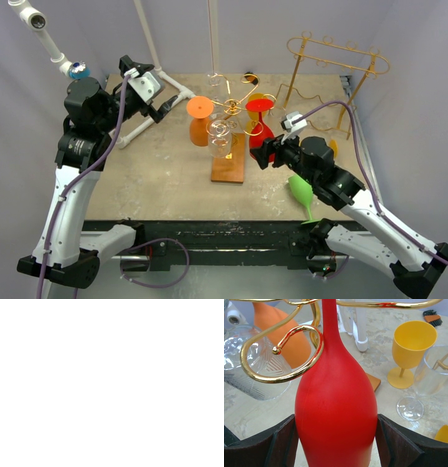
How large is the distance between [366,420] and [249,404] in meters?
0.49

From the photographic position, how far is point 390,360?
47.6 centimetres

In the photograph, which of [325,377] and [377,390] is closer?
[325,377]

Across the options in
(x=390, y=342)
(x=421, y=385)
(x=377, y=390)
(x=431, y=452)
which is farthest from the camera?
(x=390, y=342)

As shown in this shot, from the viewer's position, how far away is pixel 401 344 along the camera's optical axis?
0.34 m

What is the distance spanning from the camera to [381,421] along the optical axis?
117mm

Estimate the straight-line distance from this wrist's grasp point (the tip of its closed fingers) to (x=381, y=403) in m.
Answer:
0.29

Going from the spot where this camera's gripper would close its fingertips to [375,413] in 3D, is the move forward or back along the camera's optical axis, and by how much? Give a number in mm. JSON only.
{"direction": "back", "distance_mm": 32}

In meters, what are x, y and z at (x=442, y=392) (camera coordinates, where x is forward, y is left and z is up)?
(0.396, -0.287, -0.026)

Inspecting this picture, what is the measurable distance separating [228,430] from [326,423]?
1.649 feet

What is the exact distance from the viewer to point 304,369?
0.282 ft

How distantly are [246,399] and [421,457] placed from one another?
55.3 centimetres

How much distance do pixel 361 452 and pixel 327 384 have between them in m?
0.06

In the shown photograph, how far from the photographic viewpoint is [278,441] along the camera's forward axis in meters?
0.09

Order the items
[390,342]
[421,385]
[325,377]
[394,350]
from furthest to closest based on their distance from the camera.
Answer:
[390,342]
[394,350]
[421,385]
[325,377]

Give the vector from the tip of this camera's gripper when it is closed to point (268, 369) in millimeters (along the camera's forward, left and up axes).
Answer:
(27, 78, 44)

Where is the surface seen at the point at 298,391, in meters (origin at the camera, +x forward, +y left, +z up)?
(0.106, 0.026, -0.006)

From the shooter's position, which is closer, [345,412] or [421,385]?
[345,412]

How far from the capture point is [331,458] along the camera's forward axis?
0.10 meters

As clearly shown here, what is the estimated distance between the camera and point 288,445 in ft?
0.34

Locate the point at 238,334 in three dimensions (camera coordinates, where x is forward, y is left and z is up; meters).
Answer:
(0.155, 0.098, 0.049)

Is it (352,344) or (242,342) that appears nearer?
(242,342)

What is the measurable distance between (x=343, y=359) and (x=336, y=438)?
0.167 feet

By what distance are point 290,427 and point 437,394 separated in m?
0.42

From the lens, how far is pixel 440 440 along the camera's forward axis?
0.33 meters

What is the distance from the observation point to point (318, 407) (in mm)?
95

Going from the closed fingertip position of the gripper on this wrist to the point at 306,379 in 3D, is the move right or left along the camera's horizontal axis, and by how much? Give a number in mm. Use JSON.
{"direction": "left", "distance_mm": 21}
